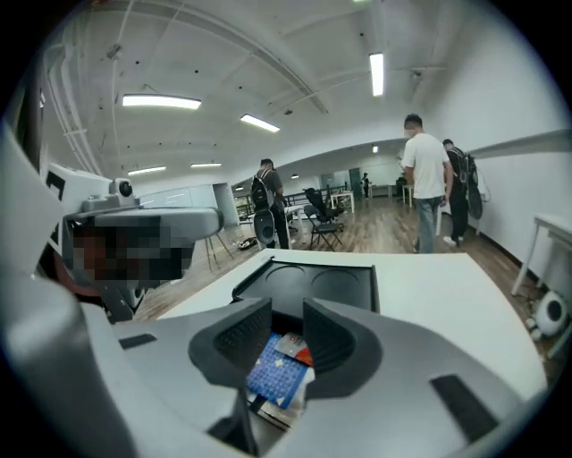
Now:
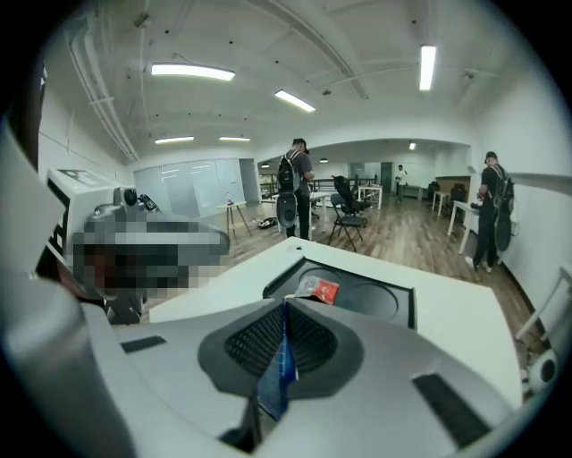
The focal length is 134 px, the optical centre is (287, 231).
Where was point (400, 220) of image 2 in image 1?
[375, 218]
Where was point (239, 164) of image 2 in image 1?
[213, 189]
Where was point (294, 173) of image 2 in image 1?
[267, 191]
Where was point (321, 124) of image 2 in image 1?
[287, 143]
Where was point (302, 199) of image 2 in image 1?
[278, 214]
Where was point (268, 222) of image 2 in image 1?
[248, 242]
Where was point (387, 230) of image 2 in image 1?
[363, 230]
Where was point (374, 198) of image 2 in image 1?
[347, 203]
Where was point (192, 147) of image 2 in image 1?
[165, 176]
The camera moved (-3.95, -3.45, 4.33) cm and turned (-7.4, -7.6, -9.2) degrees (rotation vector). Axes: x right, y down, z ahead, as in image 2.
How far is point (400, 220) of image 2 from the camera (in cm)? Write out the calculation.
Same point in image 1: (375, 218)
Lens distortion: too large to triangulate
Estimated depth ≈ 283.6 cm
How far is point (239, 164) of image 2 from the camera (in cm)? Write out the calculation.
Same point in image 1: (213, 189)
Lens distortion: too large to triangulate
Estimated depth ≈ 549.4 cm
